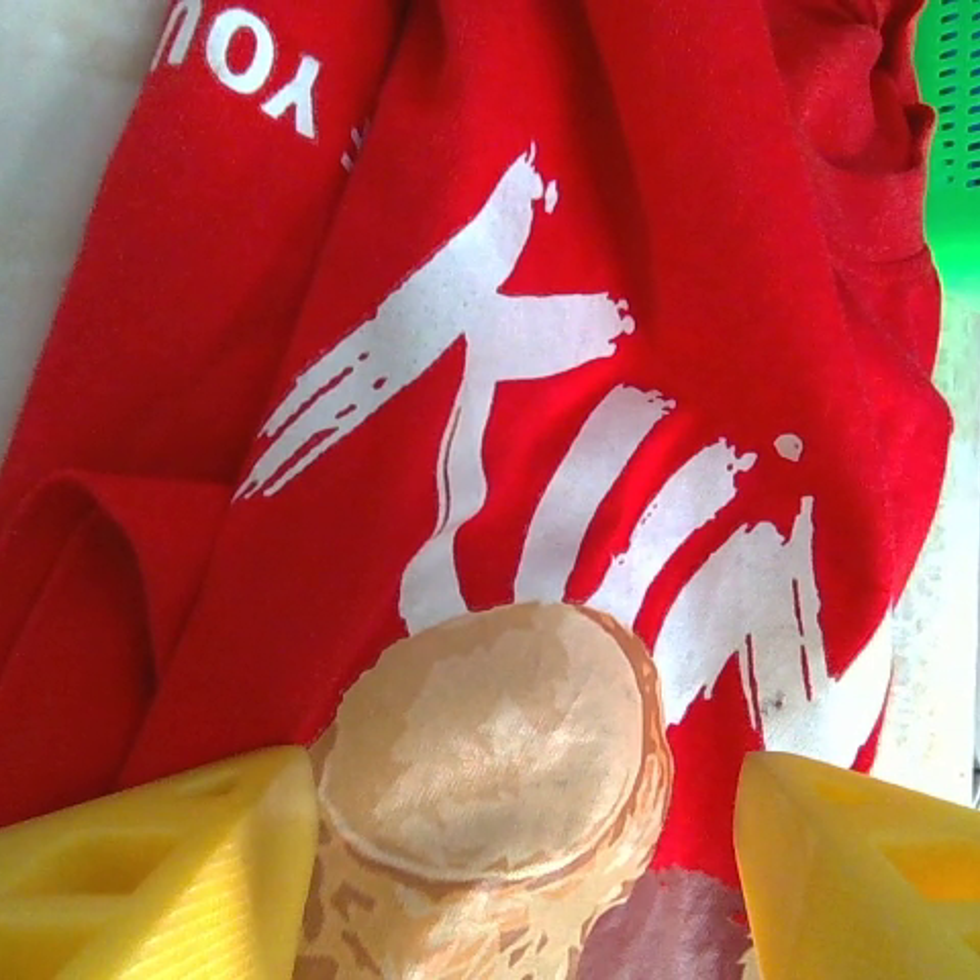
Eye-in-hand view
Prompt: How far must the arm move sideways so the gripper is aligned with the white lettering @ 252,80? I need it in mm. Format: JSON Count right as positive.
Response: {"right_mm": -31}

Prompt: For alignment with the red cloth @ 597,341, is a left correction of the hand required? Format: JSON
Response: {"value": false}

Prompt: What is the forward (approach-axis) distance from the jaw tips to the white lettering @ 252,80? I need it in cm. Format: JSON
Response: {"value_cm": 3.3}

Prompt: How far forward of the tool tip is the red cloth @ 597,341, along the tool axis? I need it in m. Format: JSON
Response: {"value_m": 0.054}

